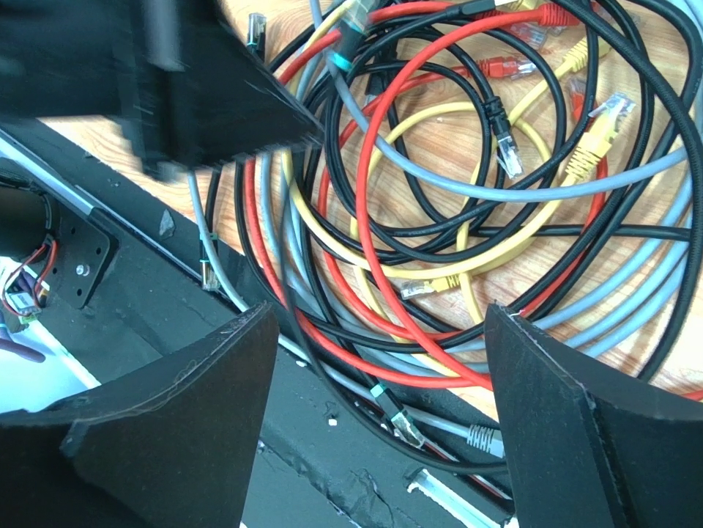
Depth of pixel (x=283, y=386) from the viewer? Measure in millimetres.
Roughly 330 millimetres.

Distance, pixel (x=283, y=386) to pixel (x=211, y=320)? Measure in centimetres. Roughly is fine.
Roughly 8 centimetres.

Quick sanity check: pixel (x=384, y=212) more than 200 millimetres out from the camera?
Yes.

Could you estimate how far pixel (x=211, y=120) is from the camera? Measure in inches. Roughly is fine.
Roughly 8 inches.

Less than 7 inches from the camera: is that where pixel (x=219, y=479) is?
Yes.

